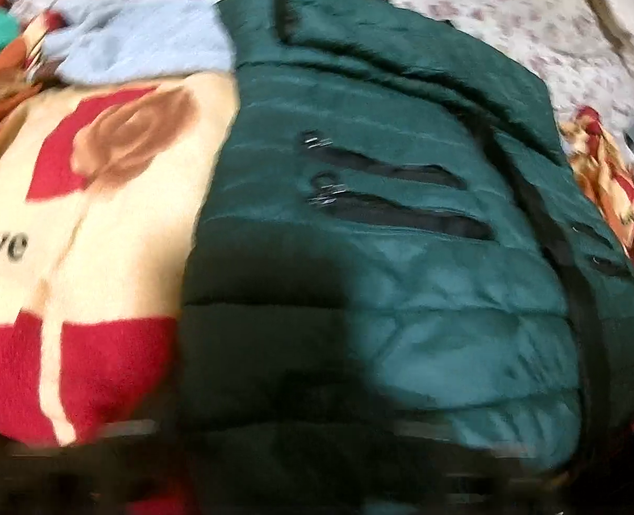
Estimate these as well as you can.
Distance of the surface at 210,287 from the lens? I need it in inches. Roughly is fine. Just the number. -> 5
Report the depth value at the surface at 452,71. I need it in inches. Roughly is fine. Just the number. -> 11
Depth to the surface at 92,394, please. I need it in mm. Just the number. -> 99
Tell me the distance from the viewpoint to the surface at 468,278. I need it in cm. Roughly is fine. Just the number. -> 15
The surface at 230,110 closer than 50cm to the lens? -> Yes.
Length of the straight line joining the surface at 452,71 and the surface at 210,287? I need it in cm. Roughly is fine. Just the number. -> 31
